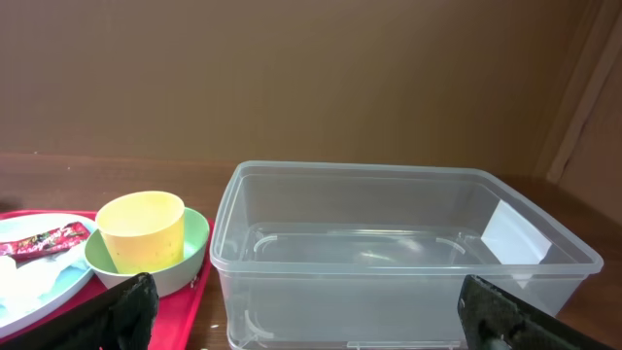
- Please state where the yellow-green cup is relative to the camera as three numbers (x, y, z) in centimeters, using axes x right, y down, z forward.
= -17.4, 4.7, 32.4
